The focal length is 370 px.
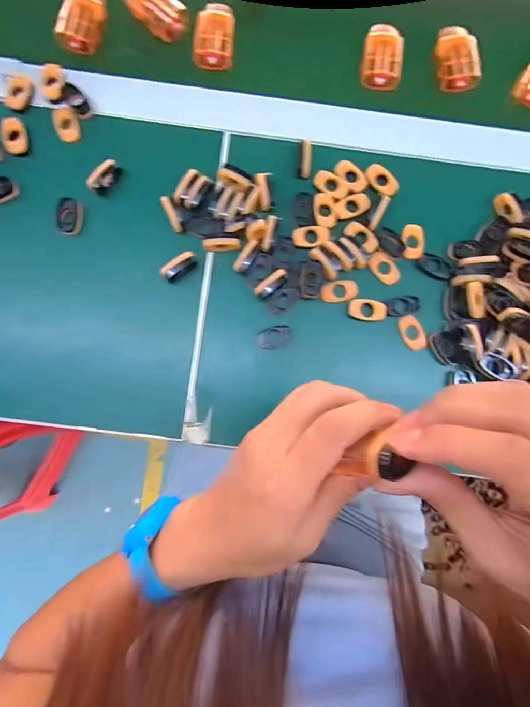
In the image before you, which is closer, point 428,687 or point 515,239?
point 428,687

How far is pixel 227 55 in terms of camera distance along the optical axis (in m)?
0.359

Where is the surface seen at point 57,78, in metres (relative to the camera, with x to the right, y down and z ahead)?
(-0.198, -0.263, 0.352)

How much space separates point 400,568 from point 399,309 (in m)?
0.218

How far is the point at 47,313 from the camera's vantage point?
479mm

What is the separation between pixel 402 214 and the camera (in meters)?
0.754

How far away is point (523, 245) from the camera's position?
0.334 m

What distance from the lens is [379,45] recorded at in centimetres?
35.9

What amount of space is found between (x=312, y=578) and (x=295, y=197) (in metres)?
0.309

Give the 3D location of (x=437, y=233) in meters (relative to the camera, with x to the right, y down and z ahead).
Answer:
(0.346, -0.241, 0.741)

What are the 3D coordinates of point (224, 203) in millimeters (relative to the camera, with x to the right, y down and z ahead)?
(-37, -136, 333)

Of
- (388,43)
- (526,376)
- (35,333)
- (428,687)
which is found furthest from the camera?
(35,333)

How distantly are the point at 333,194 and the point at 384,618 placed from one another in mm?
327

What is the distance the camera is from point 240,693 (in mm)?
167

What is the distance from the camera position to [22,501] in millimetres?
883

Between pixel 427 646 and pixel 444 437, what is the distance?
0.137 meters

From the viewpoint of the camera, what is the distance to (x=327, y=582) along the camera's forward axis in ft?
0.747

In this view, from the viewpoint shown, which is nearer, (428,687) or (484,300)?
(428,687)

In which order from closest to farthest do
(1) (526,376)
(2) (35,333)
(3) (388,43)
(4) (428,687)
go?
1. (4) (428,687)
2. (1) (526,376)
3. (3) (388,43)
4. (2) (35,333)

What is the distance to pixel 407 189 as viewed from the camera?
73.9 centimetres

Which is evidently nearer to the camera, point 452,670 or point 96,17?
point 452,670

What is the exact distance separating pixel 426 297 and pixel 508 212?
0.106 m

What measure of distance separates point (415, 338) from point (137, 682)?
309 millimetres
